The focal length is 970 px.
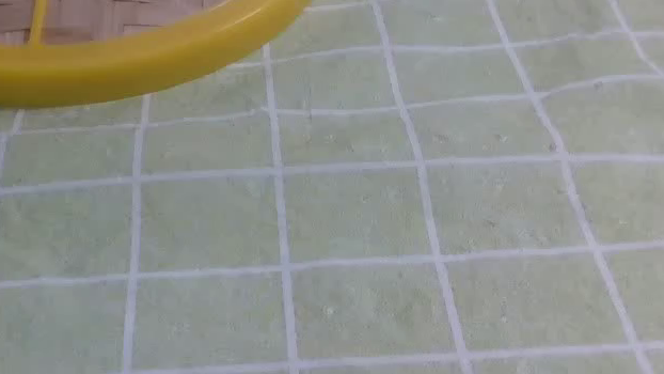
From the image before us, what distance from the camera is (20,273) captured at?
0.30 metres

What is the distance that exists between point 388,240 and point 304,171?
4.4 cm

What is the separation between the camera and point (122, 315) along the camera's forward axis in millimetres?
288

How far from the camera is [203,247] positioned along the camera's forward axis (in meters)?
0.31

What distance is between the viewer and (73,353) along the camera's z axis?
10.89 inches

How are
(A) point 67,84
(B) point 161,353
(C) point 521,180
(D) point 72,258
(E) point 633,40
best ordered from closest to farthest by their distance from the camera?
(B) point 161,353
(D) point 72,258
(C) point 521,180
(A) point 67,84
(E) point 633,40

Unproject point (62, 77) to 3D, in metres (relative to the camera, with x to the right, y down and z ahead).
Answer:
(-0.102, -0.042, 0.363)

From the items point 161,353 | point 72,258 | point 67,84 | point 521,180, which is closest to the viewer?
point 161,353

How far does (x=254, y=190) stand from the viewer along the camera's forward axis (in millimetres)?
331

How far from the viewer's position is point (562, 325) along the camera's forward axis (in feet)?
0.94

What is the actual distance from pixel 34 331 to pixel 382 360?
0.342ft

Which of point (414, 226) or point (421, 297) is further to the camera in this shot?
point (414, 226)

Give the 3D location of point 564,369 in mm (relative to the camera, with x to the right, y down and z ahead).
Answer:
(64, 51, 274)

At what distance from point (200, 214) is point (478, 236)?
0.09m

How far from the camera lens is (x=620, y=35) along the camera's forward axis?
40.6cm

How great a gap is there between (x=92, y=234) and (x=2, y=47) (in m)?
0.10

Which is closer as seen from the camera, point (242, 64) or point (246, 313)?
point (246, 313)

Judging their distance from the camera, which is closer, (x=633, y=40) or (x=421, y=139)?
(x=421, y=139)

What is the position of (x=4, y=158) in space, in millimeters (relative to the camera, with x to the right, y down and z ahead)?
(-118, -10, 342)

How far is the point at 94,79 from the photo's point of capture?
36.5 centimetres

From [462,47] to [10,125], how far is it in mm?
181

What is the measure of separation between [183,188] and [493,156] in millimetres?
109

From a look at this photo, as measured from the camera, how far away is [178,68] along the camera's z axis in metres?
0.38
